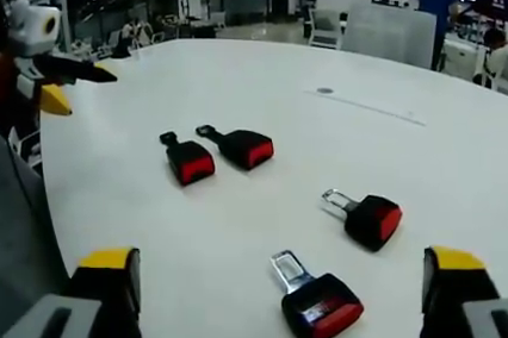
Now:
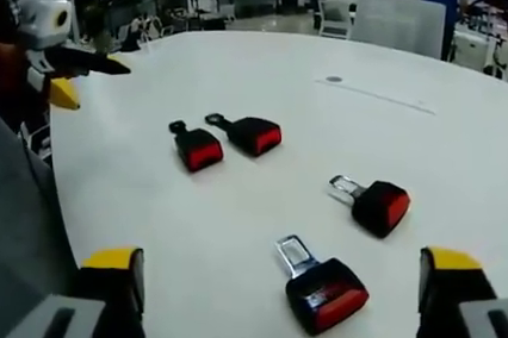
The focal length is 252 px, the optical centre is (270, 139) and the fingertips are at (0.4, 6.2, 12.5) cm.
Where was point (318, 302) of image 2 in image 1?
[314, 317]
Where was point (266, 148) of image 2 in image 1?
[258, 161]
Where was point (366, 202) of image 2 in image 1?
[359, 217]
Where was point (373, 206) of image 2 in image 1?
[366, 220]
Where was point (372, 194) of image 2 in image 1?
[365, 208]
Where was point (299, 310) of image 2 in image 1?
[296, 324]
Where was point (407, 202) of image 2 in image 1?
[399, 216]
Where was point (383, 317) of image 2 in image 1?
[378, 329]
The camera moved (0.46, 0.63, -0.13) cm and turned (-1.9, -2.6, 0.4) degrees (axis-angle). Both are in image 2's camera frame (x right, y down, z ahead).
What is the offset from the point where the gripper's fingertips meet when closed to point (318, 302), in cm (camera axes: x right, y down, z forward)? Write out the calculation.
In image 1: (314, 317)
Lens distortion: too large to triangulate
Depth: about 13.7 cm
Right of the camera: about 3.1 cm
Down from the camera: about 10.6 cm
Offset = (right, down, depth) - fingertips = (3.1, 10.6, 13.7) - (0.4, 6.2, 12.5) = (2.7, 4.4, 1.2) cm
Between the fingers? no
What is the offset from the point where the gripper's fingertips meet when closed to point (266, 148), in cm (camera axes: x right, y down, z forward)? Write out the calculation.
In image 1: (258, 161)
Lens distortion: small
Without the rotation = (258, 161) rotated by (1.9, 2.6, -0.4) degrees = (270, 153)
Parallax in y = 153 - 148 = 5 px, too small to triangulate
Depth: about 32.9 cm
Right of the camera = (x - centre x) * depth / focal length = (266 - 270) * 32.9 / 252 = -0.5 cm
Down from the camera = (y - centre y) * depth / focal length = (148 - 139) * 32.9 / 252 = 1.2 cm
Offset = (right, down, depth) - fingertips = (-0.5, 1.2, 32.9) - (0.4, 6.2, 12.5) = (-0.9, -5.0, 20.4) cm
Between the fingers? no
